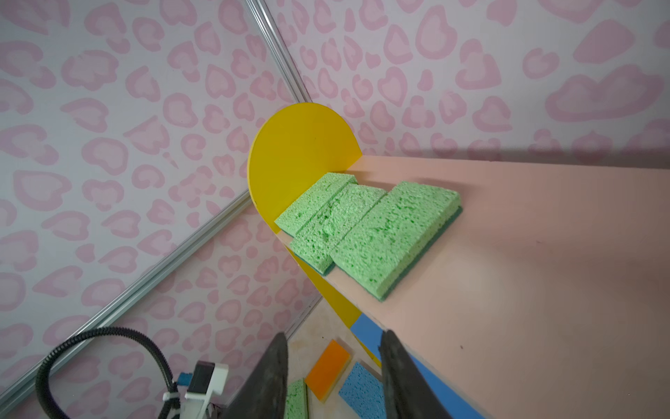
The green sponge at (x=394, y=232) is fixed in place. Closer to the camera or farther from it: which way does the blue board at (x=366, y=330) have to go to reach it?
closer

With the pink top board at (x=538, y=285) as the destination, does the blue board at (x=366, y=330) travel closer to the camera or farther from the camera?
closer

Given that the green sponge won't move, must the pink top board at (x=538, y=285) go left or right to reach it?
left

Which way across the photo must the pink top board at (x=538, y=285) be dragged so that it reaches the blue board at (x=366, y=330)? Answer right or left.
left

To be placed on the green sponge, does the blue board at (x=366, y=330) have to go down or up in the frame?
up

